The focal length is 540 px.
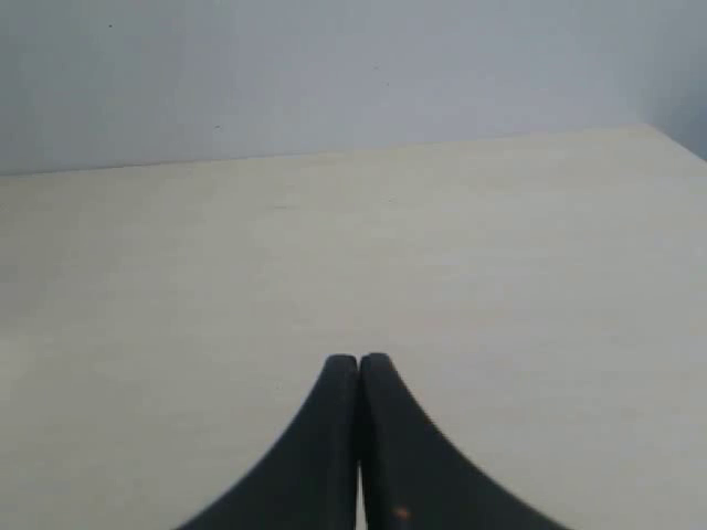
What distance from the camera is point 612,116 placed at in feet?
2.227

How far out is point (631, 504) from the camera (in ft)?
0.945

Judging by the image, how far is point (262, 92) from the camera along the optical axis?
2.071ft

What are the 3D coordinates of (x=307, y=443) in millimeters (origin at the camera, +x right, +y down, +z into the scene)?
(-7, 30, 81)

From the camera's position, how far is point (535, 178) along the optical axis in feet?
1.976

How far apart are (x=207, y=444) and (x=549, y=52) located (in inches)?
21.79

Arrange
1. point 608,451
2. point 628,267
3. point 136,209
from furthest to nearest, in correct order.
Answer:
point 136,209
point 628,267
point 608,451

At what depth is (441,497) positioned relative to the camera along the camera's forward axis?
67 mm

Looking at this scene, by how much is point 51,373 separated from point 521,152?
0.537 m

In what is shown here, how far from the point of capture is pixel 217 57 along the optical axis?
60.6cm

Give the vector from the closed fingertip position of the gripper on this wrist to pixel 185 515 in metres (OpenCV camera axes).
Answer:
(-0.091, 0.111, 0.174)

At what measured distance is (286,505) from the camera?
0.066 meters

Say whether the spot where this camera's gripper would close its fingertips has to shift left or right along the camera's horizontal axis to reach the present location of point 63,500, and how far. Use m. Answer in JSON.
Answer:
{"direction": "left", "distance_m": 0.160}

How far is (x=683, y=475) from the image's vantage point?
0.300m

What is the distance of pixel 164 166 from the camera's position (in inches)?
26.21

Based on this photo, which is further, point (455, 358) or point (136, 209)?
point (136, 209)

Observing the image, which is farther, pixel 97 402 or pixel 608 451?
pixel 97 402

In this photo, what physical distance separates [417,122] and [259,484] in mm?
628

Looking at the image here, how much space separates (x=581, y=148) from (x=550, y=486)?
472mm

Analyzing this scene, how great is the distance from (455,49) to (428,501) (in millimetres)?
620

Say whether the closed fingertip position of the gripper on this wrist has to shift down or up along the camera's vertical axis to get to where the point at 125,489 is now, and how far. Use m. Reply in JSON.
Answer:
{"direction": "down", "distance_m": 0.104}

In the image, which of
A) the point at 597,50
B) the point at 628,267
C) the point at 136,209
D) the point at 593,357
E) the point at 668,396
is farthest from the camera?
the point at 597,50

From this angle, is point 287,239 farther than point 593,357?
Yes

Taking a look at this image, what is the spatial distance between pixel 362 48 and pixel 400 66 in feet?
0.159

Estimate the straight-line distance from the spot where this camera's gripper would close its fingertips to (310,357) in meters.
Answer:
0.272

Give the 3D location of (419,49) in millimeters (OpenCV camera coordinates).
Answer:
(76, -220, 618)

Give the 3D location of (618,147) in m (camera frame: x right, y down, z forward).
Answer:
(0.321, -0.117, 0.662)
